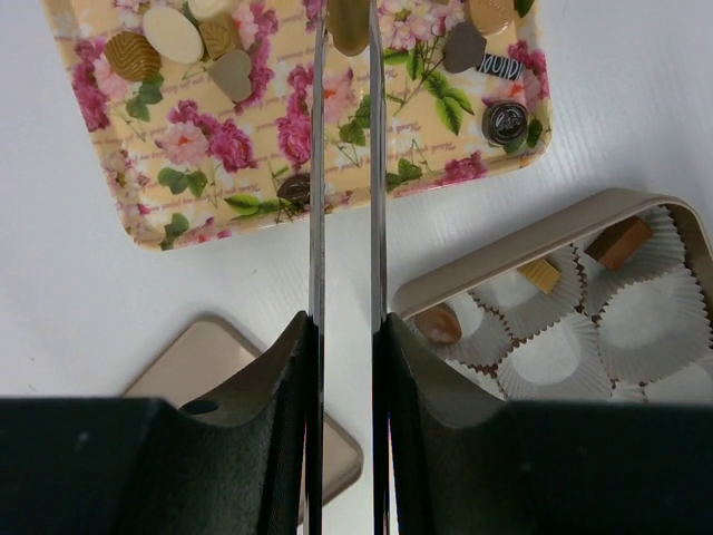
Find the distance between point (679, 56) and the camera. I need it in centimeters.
I'd say 25.9cm.
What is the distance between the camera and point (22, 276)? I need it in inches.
Looks like 13.7in.
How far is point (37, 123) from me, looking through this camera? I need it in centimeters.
31.4cm or so.
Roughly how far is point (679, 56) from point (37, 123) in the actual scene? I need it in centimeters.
Somewhere around 42.9cm.
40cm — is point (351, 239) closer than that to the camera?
yes
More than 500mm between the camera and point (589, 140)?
no
